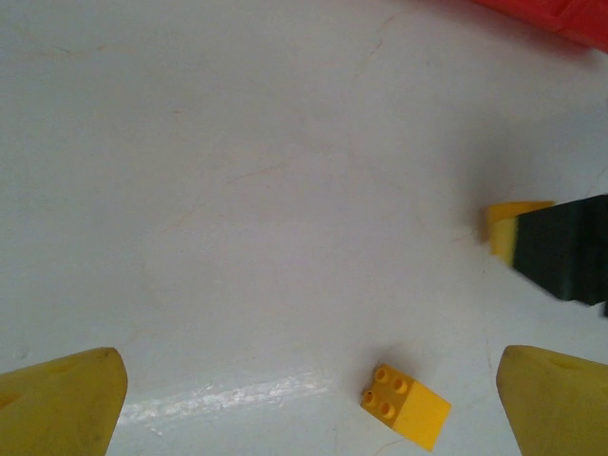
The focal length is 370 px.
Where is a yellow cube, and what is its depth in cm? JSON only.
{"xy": [400, 401], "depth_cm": 22.0}
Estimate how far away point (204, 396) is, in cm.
19.5
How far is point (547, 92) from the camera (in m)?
0.334
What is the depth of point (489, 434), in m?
0.300
